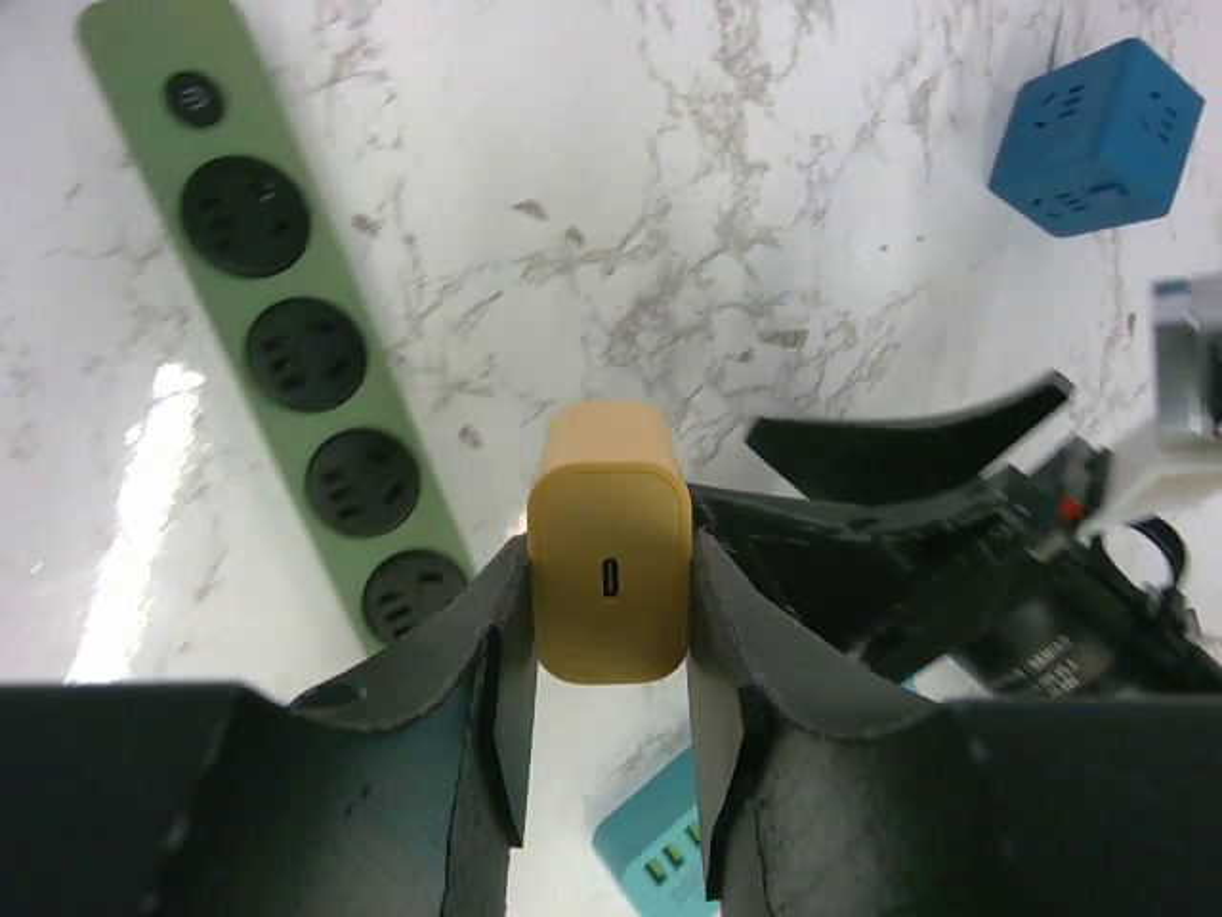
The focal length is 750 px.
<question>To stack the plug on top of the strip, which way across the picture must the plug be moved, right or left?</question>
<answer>Left.</answer>
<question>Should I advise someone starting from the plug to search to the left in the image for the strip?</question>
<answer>Yes.</answer>
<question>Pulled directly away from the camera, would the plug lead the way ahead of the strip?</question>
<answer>No.</answer>
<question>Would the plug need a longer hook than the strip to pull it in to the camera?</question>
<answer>No.</answer>
